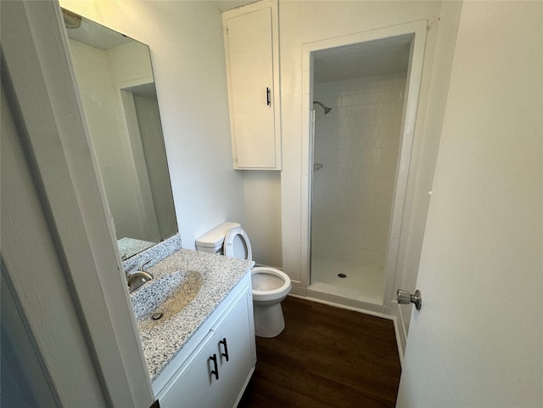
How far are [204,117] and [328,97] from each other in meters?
1.48

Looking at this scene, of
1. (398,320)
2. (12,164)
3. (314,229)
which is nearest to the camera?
(12,164)

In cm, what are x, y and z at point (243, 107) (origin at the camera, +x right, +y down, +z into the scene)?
(-24, -81, 175)

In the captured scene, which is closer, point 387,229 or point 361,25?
point 361,25

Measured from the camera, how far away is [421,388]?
2.15 feet

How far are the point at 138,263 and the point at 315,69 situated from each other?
6.60 feet

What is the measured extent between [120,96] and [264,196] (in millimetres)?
1340

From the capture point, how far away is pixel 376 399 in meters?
1.21

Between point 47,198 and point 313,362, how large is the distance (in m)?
1.70

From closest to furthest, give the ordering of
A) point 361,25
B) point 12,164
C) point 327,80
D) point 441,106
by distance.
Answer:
point 12,164 → point 441,106 → point 361,25 → point 327,80

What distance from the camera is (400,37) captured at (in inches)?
51.8

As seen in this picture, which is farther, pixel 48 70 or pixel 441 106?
pixel 441 106

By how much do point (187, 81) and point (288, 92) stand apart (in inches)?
28.5

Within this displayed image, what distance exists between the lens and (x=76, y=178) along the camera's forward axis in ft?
0.92

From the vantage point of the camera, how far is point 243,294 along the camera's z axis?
3.71 feet

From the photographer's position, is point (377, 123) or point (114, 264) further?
point (377, 123)

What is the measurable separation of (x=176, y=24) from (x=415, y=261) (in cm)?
205

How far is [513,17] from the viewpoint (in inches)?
14.1

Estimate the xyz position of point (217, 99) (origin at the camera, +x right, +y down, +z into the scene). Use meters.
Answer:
(-0.43, -0.82, 1.65)

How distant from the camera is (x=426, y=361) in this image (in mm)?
637

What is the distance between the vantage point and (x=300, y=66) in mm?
1534

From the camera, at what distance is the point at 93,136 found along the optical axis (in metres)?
0.92

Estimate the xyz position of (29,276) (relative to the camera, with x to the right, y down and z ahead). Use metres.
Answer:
(-0.27, 0.08, 0.23)
